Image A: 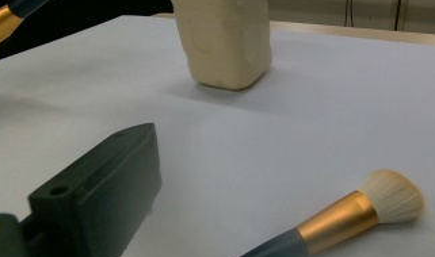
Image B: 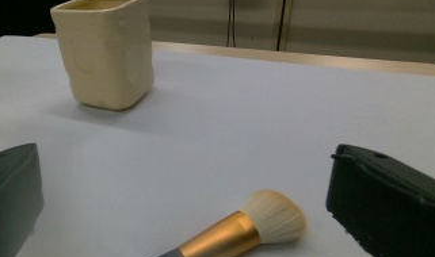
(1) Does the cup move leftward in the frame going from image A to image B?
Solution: yes
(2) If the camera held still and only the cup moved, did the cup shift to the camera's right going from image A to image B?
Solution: no
